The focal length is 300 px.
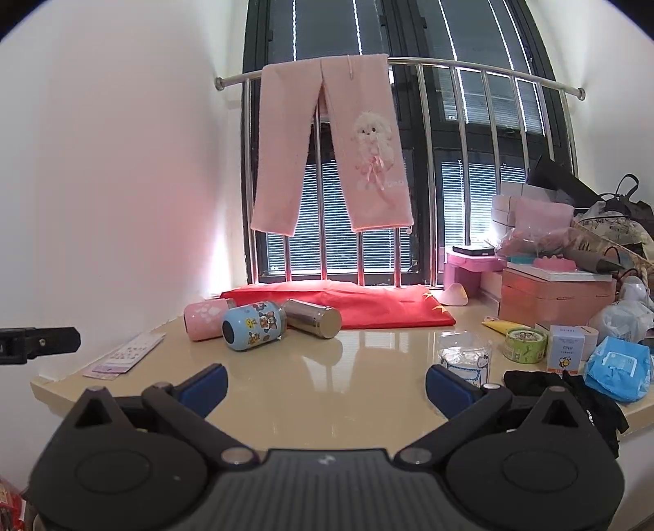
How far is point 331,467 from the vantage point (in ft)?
0.17

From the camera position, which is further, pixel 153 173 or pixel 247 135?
pixel 247 135

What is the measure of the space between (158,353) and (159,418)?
0.57m

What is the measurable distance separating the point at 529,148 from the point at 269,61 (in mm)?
1145

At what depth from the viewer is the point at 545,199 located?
2.447 ft

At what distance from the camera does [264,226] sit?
98.3cm

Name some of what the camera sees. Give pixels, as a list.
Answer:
- clear cup (464, 361)

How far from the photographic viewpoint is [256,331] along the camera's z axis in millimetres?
555

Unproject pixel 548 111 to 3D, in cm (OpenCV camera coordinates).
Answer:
(94.0, -78.7, 85.8)

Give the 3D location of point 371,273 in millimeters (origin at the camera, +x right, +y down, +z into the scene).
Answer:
(159, -84, 1105)

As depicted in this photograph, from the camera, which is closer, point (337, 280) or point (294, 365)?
point (294, 365)

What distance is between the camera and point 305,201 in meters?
1.06

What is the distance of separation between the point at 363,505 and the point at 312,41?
1499 millimetres

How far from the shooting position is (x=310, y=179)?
1035mm

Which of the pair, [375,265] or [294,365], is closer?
[294,365]

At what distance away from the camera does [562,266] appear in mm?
489

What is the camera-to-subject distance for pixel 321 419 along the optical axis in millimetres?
348

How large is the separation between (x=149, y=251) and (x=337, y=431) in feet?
2.19
